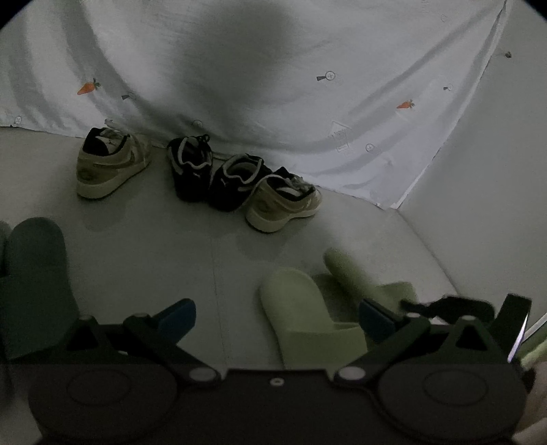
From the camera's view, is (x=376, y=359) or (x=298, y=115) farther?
(x=298, y=115)

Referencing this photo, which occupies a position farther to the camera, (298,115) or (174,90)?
(298,115)

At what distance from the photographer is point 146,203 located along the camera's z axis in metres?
0.415

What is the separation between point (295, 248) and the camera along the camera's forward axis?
0.503m

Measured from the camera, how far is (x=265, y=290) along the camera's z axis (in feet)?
1.157

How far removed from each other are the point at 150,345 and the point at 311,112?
689mm

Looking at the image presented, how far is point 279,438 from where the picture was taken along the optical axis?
38 millimetres

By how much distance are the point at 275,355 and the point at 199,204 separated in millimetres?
315

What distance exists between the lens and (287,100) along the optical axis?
0.597 m

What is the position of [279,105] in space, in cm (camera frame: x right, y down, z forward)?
(0.1, -34.1, 60.3)

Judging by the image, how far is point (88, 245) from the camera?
29.5 centimetres

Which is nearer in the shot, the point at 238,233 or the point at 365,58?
the point at 238,233

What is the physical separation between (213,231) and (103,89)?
1.556 ft

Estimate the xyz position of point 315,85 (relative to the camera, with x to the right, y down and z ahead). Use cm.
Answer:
(9.4, -39.6, 58.0)

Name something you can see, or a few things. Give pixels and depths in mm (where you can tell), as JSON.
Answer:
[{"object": "dark green slipper", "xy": [34, 281]}, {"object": "grey floor", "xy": [171, 240], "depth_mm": 379}, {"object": "beige sneaker", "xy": [109, 164], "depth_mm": 344}, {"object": "pale wall", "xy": [485, 171], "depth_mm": 627}]

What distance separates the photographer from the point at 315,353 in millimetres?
274

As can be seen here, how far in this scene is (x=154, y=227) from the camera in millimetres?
383

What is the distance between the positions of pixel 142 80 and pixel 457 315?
0.749m
